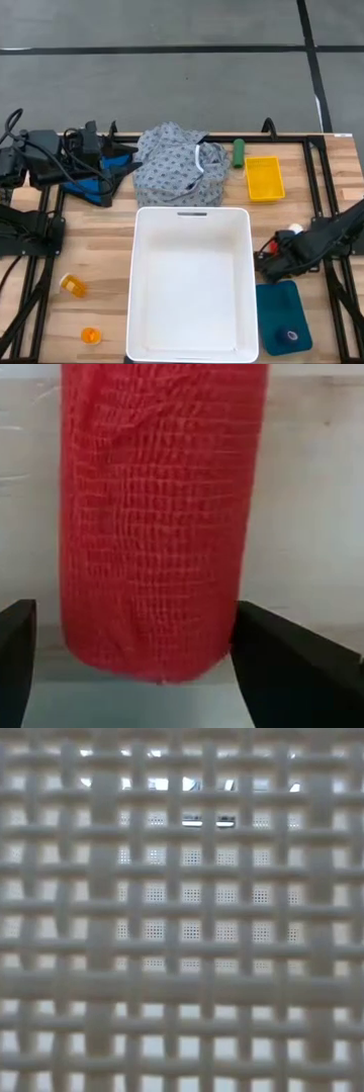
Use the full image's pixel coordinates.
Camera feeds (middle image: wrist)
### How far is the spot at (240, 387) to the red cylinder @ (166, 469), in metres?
I get 0.019 metres.

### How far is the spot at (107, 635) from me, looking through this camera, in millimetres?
About 94 millimetres from the camera.

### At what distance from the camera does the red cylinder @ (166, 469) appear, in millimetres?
The depth is 84 millimetres.

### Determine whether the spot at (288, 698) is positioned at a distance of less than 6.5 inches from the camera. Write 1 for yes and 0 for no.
1

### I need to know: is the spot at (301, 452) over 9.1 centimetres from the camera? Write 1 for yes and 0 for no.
1

